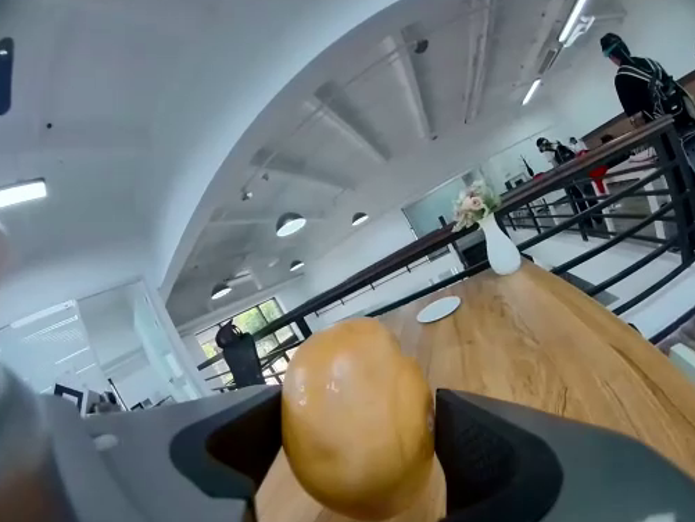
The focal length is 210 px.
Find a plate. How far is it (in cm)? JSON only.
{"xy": [439, 308], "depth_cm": 67.8}
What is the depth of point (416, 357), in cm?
49.4
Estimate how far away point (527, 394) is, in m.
0.226
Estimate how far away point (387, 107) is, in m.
3.543
